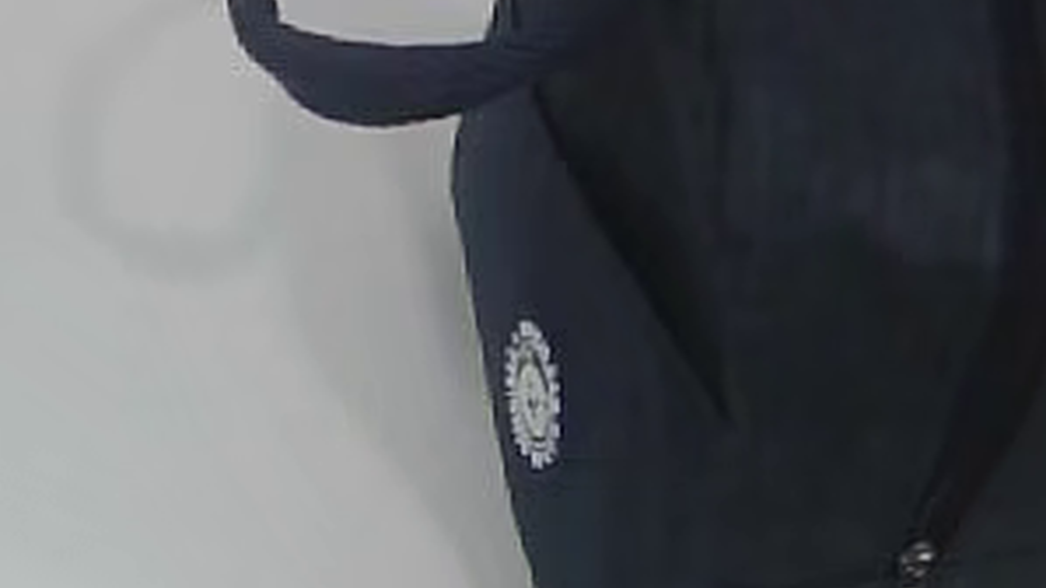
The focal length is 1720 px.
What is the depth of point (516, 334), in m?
0.400
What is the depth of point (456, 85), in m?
0.314
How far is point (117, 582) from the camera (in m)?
0.449
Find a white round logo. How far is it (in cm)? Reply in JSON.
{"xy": [533, 372], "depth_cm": 39.2}
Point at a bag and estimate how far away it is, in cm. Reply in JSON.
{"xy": [890, 173], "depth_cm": 28.3}
